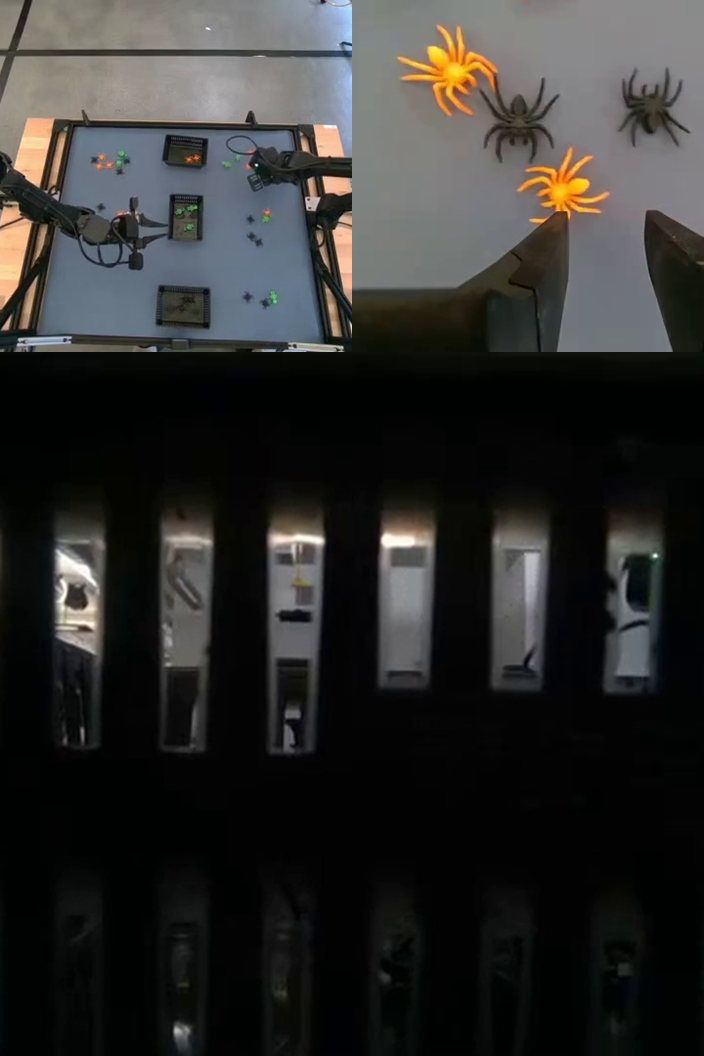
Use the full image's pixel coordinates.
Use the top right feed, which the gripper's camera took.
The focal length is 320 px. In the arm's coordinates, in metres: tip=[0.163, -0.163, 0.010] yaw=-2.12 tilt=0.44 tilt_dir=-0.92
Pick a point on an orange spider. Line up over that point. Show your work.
Orange spider: pixel (562, 191)
Where the gripper would land: (594, 221)
Gap right in the picture: about -0.014 m
Gap up in the picture: about 0.011 m
Picture right, in the arm's axes = (cos(yaw), sin(yaw)) = (cos(-2.12), sin(-2.12)) = (-0.522, -0.853)
Picture up, in the arm's axes = (-sin(yaw), cos(yaw)) = (0.853, -0.522)
Move = gap right * picture right + gap up * picture up = -0.014 * (-0.522, -0.853) + 0.011 * (0.853, -0.522) = (0.017, 0.006) m
Goal = tip + move = (0.163, -0.163) + (0.017, 0.006) = (0.180, -0.157) m
Length of the move = sqrt(0.017^2 + 0.006^2) = 0.018 m
Already lined up (within 0.02 m)? 0.018 < 0.02, so yes
